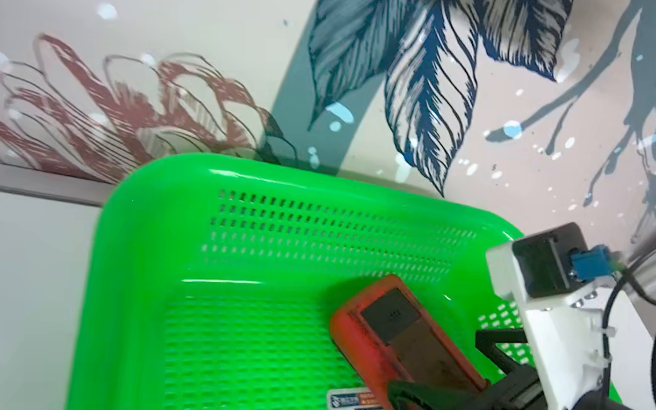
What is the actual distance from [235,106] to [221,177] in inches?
4.11

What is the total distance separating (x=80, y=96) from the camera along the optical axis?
1.088 feet

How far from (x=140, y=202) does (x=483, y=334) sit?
256 millimetres

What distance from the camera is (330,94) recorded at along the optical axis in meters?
0.37

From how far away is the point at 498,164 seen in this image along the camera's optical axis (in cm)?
47.2

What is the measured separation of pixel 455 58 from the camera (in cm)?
36.7

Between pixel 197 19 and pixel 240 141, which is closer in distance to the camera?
pixel 197 19

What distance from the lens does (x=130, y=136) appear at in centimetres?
36.0

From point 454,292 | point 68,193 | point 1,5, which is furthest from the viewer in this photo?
point 454,292

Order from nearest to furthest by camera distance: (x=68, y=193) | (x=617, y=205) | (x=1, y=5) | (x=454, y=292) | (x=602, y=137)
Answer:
(x=1, y=5), (x=68, y=193), (x=454, y=292), (x=602, y=137), (x=617, y=205)

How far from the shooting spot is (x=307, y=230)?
0.33m

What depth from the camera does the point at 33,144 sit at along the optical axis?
348 millimetres

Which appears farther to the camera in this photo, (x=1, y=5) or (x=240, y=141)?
(x=240, y=141)

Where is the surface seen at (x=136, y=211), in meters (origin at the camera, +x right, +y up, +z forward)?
(-0.102, -0.003, 0.238)

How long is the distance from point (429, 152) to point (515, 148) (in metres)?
0.10

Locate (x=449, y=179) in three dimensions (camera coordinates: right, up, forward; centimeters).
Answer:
(14.0, 2.8, 47.4)

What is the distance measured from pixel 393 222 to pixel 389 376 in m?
0.11

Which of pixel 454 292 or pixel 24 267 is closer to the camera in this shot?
pixel 24 267

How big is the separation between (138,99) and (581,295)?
330 mm

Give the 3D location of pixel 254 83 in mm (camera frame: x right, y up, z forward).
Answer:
(-58, 93, 352)

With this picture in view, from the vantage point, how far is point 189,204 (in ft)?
0.89

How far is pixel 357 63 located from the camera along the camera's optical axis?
35.6 centimetres

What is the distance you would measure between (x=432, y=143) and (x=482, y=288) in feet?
0.48
